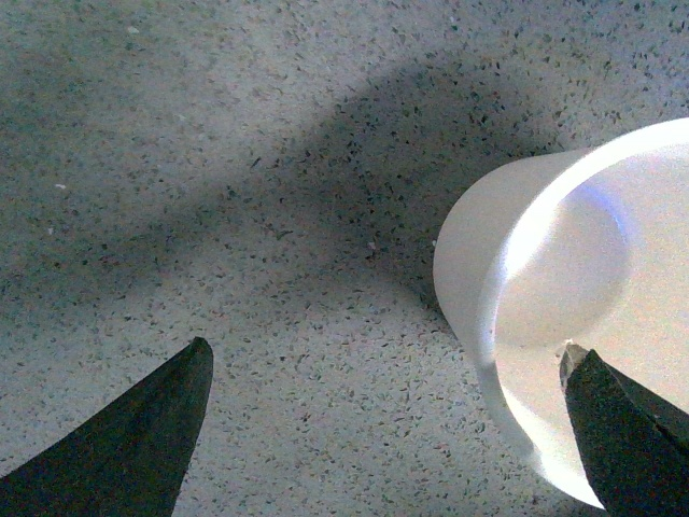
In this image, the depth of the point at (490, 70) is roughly 7 in.
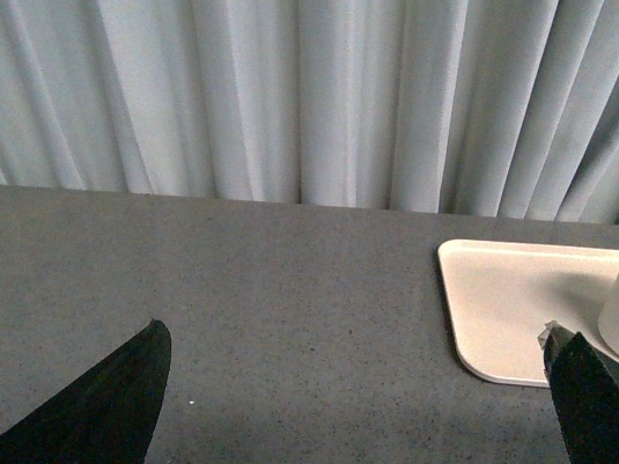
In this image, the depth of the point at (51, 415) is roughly 3 in.
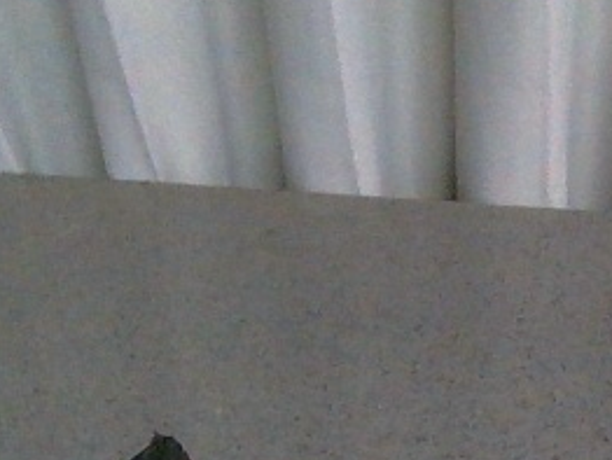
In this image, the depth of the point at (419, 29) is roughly 26 in.
